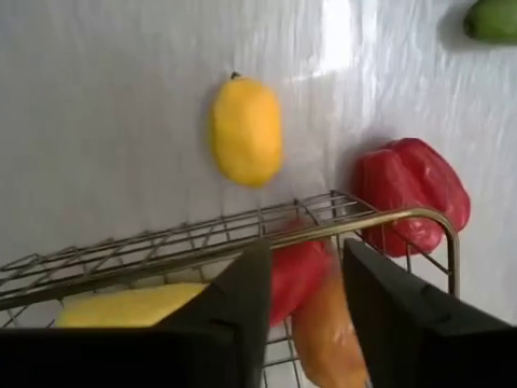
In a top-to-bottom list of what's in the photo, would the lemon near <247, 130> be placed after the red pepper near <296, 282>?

No.

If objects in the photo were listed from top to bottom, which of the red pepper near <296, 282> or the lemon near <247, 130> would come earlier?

The lemon.

